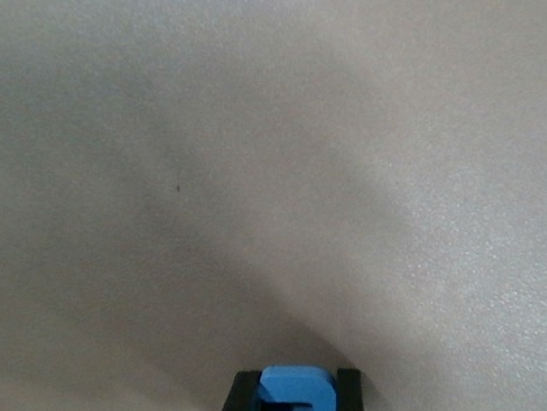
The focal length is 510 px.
the point at 352,105 z-depth (cm) ... 15.0
the point at 322,118 depth from viewpoint (cm) ... 15.2
estimated depth of the point at 33,7 (cm) ... 16.0
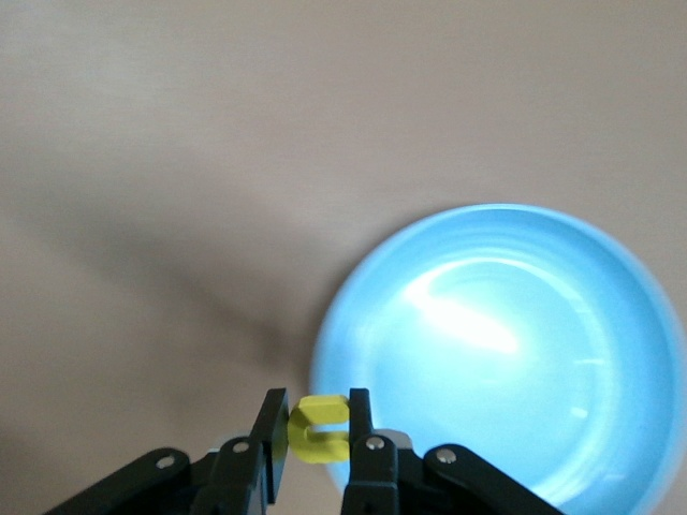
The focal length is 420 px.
the little yellow letter near 321,408 z-depth (cm) ... 14.0
the point at 573,88 depth from viewpoint (cm) ... 24.7
estimated depth of the blue plate near 600,428 (cm) ... 23.3
